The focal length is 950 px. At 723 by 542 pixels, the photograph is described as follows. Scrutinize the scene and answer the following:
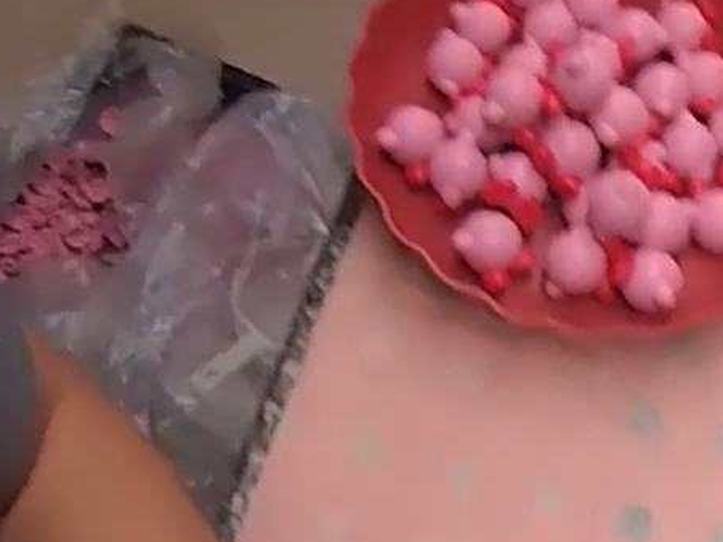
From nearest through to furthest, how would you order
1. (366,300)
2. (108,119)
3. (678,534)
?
(678,534)
(366,300)
(108,119)

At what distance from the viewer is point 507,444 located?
0.430 meters

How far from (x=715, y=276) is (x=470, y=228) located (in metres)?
0.127

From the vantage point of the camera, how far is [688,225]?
17.77 inches

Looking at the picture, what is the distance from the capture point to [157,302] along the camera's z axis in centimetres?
99.9

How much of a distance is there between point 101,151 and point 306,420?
35.85 inches

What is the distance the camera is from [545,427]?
0.432 meters

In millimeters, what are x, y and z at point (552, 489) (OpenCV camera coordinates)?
(85, 97, 422)

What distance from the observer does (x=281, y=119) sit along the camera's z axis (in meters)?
1.100

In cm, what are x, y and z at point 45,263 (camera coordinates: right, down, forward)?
(-38.8, -1.1, 122.8)

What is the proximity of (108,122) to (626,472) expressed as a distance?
98.7 cm

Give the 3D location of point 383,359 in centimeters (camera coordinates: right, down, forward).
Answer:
(1.1, 4.1, 44.9)

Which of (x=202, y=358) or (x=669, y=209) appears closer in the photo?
(x=669, y=209)

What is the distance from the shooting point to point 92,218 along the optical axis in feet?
4.183

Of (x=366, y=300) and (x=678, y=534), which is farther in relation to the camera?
(x=366, y=300)

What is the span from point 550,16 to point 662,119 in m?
0.087

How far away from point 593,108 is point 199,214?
687 mm

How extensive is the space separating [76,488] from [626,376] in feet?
0.791

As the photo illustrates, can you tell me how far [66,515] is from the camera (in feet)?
1.206

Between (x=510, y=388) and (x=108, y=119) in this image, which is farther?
(x=108, y=119)

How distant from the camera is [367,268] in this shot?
472 millimetres

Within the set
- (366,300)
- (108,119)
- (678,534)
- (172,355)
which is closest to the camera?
(678,534)

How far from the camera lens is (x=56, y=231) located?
1.260 m
